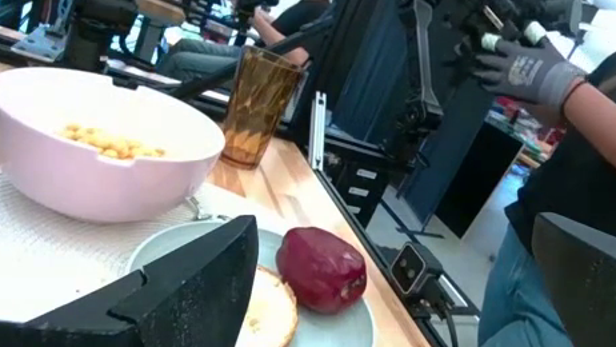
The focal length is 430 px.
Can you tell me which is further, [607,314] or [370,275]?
[370,275]

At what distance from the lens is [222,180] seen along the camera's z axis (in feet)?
1.853

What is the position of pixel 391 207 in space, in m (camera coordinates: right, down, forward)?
(0.656, 0.264, 3.327)

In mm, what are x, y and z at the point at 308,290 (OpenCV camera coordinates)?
(2, 95, 359)

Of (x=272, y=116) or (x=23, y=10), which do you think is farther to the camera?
(x=23, y=10)

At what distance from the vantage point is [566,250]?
0.284ft

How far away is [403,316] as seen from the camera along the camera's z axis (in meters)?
0.436

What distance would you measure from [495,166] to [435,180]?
1.474 feet

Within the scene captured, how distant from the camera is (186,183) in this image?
372 millimetres

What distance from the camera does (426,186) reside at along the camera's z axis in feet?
10.657

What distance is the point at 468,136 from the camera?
296.4 cm

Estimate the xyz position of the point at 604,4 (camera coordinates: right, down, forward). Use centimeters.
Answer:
(256.5, -146.0, 340.0)

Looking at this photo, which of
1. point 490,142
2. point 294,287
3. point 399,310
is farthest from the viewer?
point 490,142

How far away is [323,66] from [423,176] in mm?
2627

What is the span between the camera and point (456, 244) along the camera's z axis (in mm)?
3150

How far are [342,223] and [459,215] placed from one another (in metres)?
2.886

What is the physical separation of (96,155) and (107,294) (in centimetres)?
27.7

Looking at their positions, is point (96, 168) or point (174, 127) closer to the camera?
point (96, 168)

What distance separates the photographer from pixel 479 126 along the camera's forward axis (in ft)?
9.601

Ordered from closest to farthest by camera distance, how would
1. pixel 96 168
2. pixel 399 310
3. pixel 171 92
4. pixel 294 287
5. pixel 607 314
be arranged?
pixel 607 314, pixel 96 168, pixel 294 287, pixel 399 310, pixel 171 92

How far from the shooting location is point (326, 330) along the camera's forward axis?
1.184 feet

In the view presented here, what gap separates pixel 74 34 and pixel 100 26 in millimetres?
37

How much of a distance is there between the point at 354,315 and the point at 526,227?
0.482 metres
